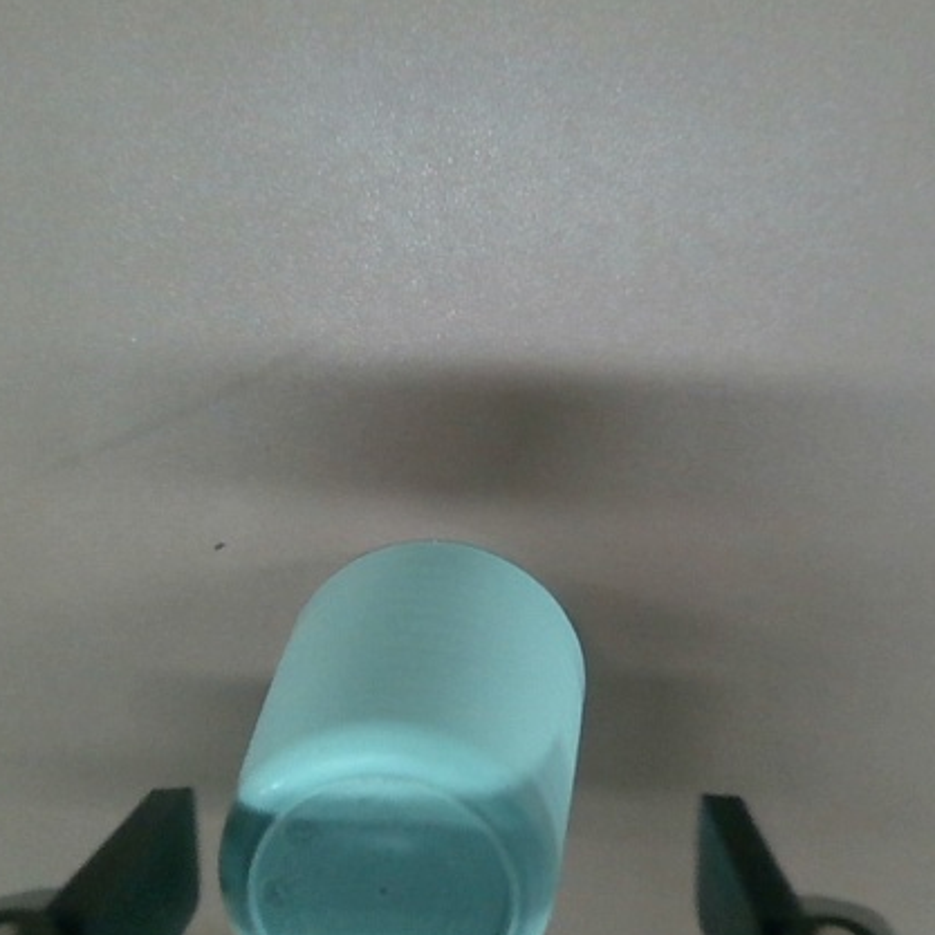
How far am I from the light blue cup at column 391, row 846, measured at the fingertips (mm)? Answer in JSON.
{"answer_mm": 30}
